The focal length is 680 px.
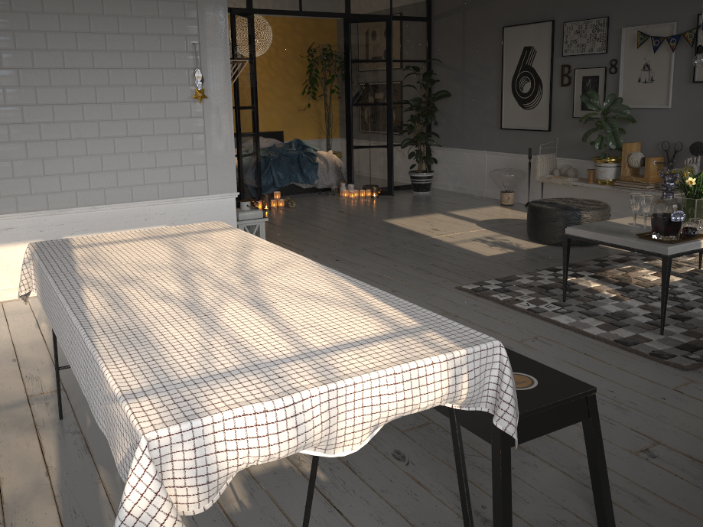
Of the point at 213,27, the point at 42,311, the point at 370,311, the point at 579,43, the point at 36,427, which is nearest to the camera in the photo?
the point at 370,311

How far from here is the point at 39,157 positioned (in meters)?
4.59

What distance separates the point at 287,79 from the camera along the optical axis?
1118 centimetres

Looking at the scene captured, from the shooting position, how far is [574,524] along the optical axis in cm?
218

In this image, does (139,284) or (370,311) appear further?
(139,284)

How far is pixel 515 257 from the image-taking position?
558 centimetres

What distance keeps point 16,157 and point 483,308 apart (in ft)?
10.7

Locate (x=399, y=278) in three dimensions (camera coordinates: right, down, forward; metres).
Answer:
(0.35, 0.11, 5.00)

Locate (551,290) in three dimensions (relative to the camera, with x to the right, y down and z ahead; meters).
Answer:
(1.35, 0.18, 4.57)

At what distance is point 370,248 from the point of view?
6.01 metres

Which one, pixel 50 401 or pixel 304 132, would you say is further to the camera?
pixel 304 132

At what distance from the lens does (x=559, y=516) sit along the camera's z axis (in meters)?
2.22

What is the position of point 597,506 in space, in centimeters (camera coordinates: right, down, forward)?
(76, 75, 214)

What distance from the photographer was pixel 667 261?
3.62 metres

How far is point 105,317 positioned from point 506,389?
3.36 ft

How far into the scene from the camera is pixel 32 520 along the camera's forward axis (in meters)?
2.26

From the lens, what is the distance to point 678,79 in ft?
20.5

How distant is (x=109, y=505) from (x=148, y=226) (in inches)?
120

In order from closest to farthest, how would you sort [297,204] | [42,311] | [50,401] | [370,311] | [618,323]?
[370,311] → [50,401] → [618,323] → [42,311] → [297,204]

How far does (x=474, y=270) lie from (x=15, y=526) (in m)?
3.68

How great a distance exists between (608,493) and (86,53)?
4193 mm

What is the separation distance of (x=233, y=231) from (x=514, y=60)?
6.12m

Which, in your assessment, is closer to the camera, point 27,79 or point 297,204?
point 27,79
